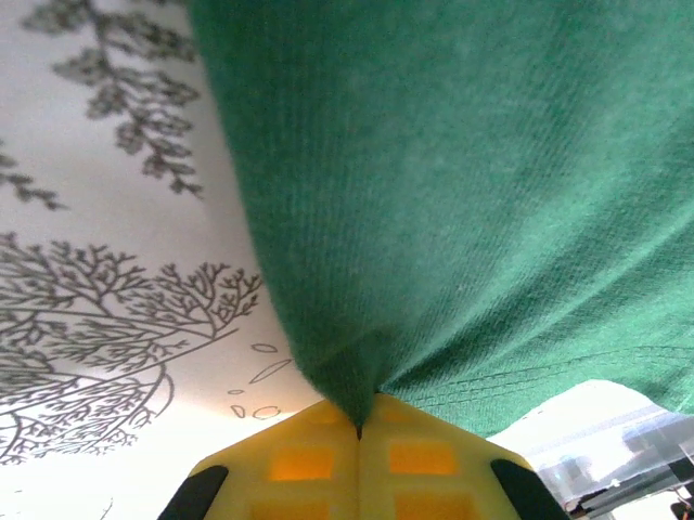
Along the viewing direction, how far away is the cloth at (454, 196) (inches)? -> Estimated at 2 in.
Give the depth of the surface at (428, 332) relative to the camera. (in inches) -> About 3 in.
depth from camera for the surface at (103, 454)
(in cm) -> It's roughly 8 cm from the lens.
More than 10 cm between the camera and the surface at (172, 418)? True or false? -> False
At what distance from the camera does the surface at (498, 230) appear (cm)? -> The depth is 6 cm.
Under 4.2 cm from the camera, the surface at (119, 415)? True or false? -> False
